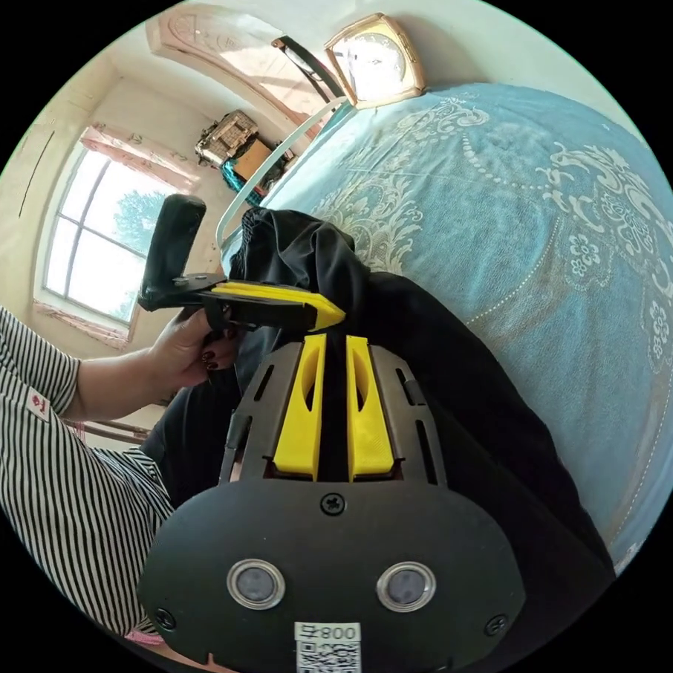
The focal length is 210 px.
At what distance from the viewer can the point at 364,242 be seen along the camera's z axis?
303 mm

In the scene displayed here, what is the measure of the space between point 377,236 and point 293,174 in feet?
2.190

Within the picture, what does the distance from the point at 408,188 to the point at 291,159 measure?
2324mm

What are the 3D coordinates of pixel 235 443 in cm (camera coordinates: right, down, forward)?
(-3.5, 3.7, 6.2)

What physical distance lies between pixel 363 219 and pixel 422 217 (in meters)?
0.108

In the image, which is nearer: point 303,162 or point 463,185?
point 463,185

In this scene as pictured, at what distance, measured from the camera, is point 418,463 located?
5.8 centimetres

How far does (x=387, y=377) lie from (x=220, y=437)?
0.430 m

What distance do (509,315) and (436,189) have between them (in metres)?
0.219

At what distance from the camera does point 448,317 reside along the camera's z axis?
0.166m

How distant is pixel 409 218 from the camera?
26.1 centimetres

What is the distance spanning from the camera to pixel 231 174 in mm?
1756

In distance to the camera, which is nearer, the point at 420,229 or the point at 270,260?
the point at 420,229

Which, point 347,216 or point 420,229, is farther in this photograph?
point 347,216

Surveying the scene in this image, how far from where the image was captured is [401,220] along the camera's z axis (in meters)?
0.270

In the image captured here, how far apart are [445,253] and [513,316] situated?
10.5 centimetres

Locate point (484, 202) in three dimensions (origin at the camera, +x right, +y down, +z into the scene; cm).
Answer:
(18.8, -17.0, 19.5)

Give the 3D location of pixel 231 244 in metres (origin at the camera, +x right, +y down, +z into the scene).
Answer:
(-0.448, -0.400, 0.786)

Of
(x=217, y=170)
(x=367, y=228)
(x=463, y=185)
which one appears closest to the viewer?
(x=463, y=185)

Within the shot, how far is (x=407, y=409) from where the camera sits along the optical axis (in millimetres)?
76

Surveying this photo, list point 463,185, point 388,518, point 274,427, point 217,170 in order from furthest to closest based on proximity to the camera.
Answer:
point 217,170
point 463,185
point 274,427
point 388,518

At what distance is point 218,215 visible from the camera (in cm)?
251.6

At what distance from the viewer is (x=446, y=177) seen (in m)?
0.243
